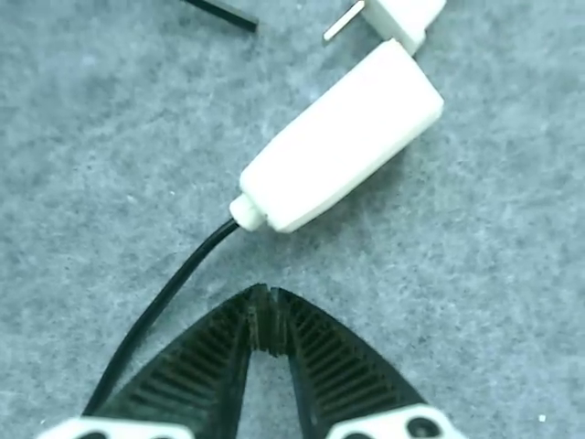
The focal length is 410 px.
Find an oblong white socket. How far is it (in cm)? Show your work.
Pixel: (339, 151)
Endpoints: (238, 223), (421, 71)
Apparent span = √((421 - 238)² + (223 - 71)²) = 238 px
True span ≈ 5.7 cm
Depth = focal length · true span / apparent span = 410 · 5.7 / 238 = 9.8 cm
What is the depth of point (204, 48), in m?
0.119
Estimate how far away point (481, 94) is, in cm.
11.7
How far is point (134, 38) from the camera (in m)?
0.119
